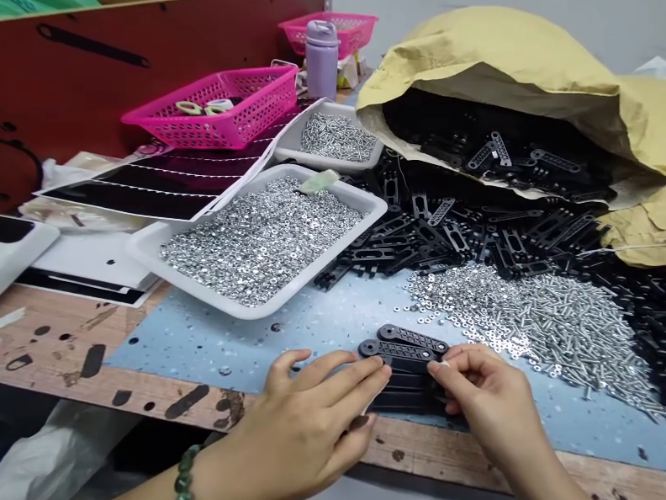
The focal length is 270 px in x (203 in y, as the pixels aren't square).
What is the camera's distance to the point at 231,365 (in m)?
0.272

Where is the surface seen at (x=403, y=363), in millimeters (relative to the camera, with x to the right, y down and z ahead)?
(69, 147, 252)

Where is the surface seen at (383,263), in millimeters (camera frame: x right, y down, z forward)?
(68, 23, 339)

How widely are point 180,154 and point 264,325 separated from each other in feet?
1.262

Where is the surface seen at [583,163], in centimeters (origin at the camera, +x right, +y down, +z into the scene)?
(39.2, -18.0, 35.9)

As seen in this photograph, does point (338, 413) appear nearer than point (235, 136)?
Yes

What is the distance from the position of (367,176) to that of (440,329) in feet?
0.956

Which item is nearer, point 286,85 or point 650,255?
point 650,255

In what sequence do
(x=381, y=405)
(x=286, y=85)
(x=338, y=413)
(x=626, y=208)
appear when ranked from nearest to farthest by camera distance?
(x=338, y=413), (x=381, y=405), (x=626, y=208), (x=286, y=85)

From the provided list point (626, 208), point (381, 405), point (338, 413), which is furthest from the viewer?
point (626, 208)

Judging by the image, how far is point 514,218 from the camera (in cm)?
36.7

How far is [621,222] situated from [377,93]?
0.413 meters

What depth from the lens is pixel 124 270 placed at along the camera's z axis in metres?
0.317

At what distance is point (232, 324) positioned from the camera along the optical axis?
0.299 metres

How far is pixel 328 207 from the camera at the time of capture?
0.391 metres

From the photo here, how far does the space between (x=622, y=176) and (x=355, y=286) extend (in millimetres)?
482

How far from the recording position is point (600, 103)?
30.1 centimetres

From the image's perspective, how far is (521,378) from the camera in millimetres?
191

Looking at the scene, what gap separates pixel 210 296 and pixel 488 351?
10.51 inches

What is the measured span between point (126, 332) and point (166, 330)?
0.117ft

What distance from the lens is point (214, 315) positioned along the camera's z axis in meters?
0.305

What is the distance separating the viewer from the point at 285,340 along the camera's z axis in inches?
11.28

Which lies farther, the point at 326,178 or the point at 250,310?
the point at 326,178
